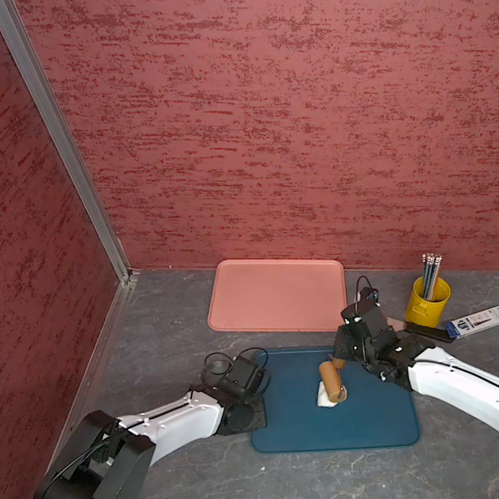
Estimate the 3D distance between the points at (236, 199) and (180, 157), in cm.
16.9
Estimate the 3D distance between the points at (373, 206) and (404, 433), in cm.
58.3
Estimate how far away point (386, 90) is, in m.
0.86
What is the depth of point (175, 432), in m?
0.55
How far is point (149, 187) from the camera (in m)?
1.05
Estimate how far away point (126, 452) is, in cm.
45.4
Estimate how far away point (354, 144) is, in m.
0.95
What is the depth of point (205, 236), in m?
1.18
